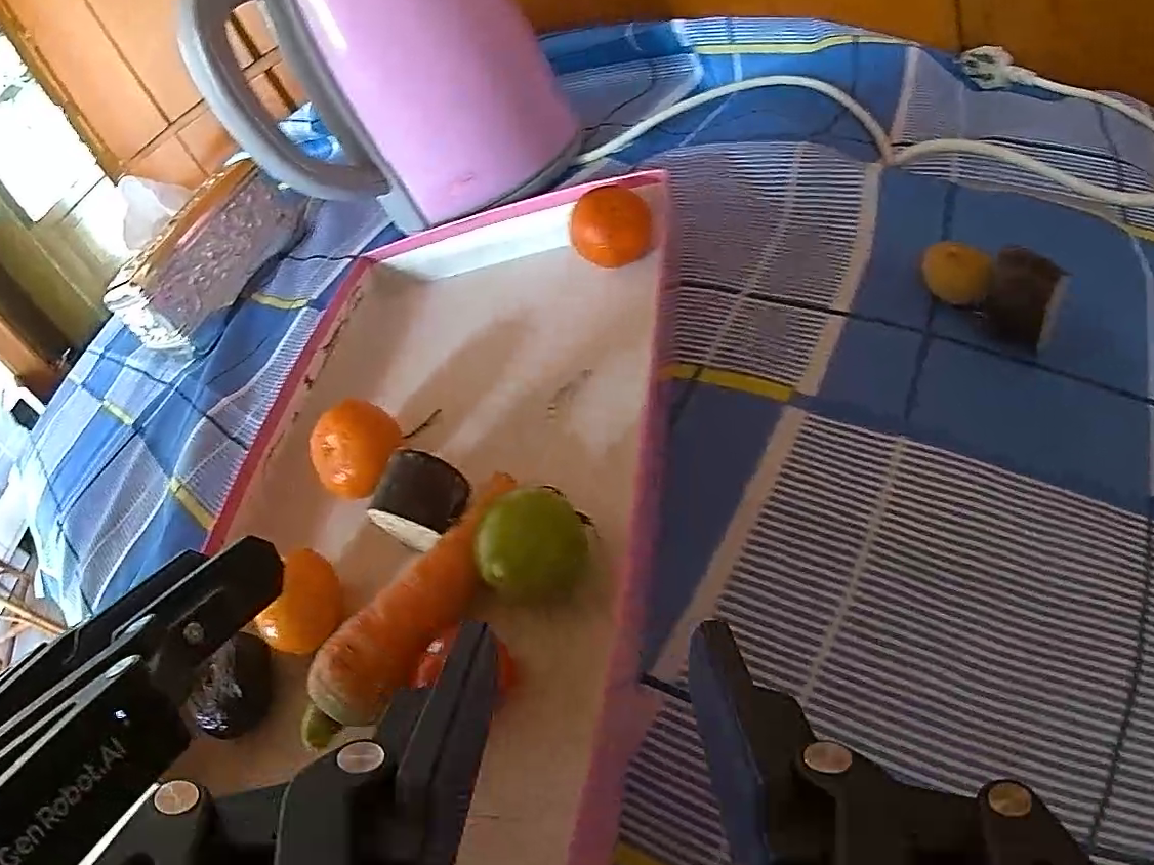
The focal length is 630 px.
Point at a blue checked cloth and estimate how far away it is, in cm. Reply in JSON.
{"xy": [1126, 569], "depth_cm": 13.6}
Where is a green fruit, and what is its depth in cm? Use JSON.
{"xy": [529, 541], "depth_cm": 17.7}
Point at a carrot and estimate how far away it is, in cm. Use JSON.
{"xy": [369, 657], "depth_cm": 17.0}
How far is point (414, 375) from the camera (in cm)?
29.1
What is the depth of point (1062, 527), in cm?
15.2
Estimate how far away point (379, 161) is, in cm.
32.2
